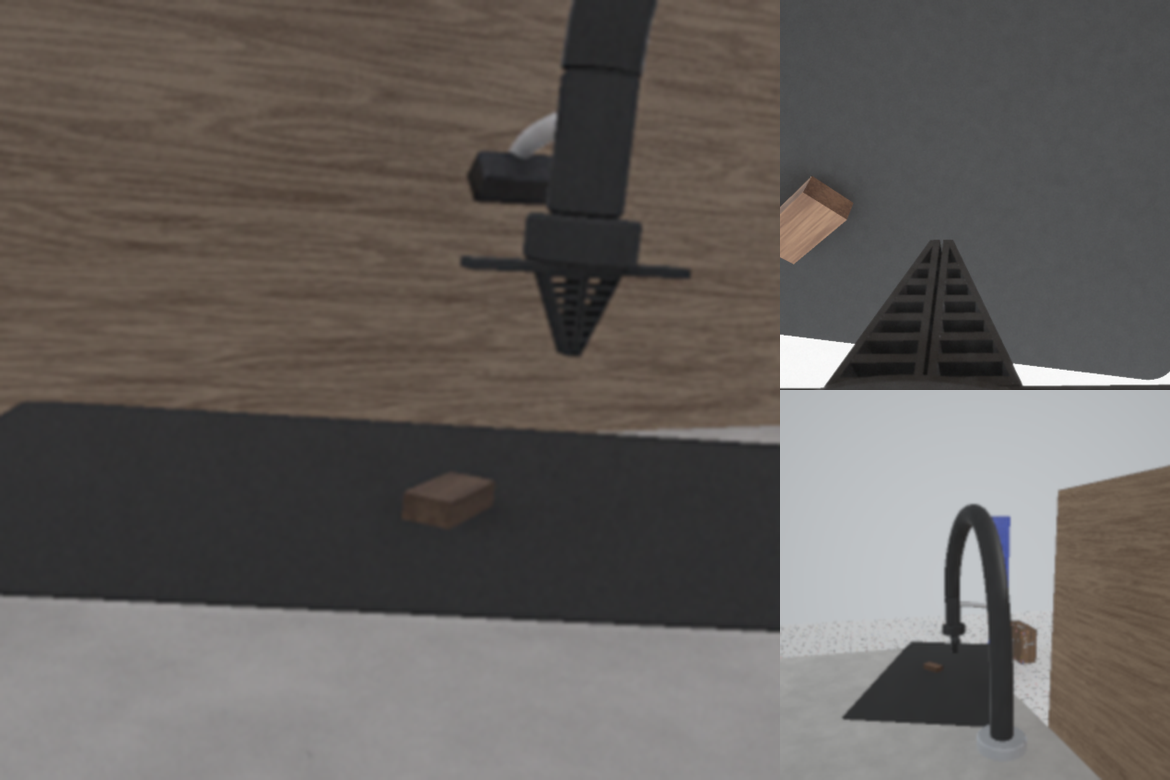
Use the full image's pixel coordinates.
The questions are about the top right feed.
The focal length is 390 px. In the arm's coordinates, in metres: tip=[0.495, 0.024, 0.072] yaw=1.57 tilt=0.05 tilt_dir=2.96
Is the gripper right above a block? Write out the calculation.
Block: at (803, 220)
Where the gripper would land: (956, 137)
Gap right in the picture ≈ -0.079 m
Gap up in the picture ≈ -0.041 m
Picture right, in the arm's axes = (cos(yaw), sin(yaw)) = (cos(1.57), sin(1.57)) = (0.001, 1.000)
Picture up, in the arm's axes = (-sin(yaw), cos(yaw)) = (-1.000, 0.001)
Move = gap right × picture right + gap up × picture up = -0.079 × (0.001, 1.000) + (-0.041) × (-1.000, 0.001) = (0.041, -0.079) m
Goal = tip + move = (0.495, 0.024) + (0.041, -0.079) = (0.536, -0.055) m
Length of the move = √(0.041² + (-0.079)²) = 0.089 m
Lined up (within 0.02 m)? 0.089 ≥ 0.02, so no
